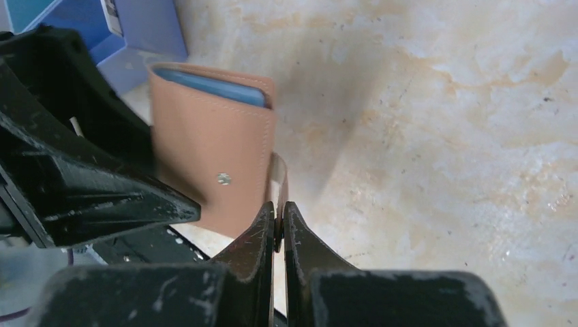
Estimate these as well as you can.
Range to the spot at pixel 33,111? Use mm.

Close to 132 millimetres.

In this image, which is closer: the spot at pixel 99,161 or the spot at pixel 552,203?

The spot at pixel 99,161.

How far is the spot at pixel 82,102 from where the picture was taken? Use mm.

Looks like 169 millimetres.

Do you think the spot at pixel 166,208 or the spot at pixel 77,27 is closer to the camera?

The spot at pixel 166,208, by the look of it.

From where this photo was taken, how far away is the spot at pixel 78,50? Use mm.

I'd estimate 167 millimetres.

How much distance lies between the spot at pixel 77,27 and the spot at pixel 33,111, point to point? Use mm.

Close to 255 millimetres.

The spot at pixel 82,102 and the spot at pixel 99,161: distance? Use mm.

Around 44 millimetres, point to point.

